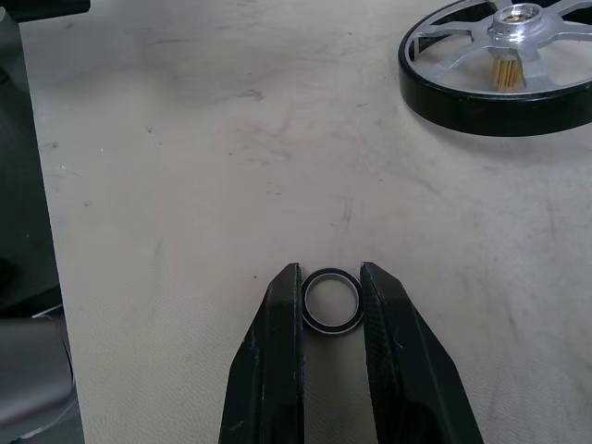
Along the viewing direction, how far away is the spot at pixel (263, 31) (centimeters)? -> Its depth is about 18.9 centimeters.
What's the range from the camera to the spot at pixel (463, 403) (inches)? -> Somewhere near 2.4 inches.
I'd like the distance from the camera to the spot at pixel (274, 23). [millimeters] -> It's about 193 millimeters away.
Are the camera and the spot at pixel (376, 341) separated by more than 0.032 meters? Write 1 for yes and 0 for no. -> 1
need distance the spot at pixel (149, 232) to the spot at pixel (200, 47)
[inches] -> Close to 4.5 inches.
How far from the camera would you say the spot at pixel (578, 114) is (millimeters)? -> That's 105 millimeters.
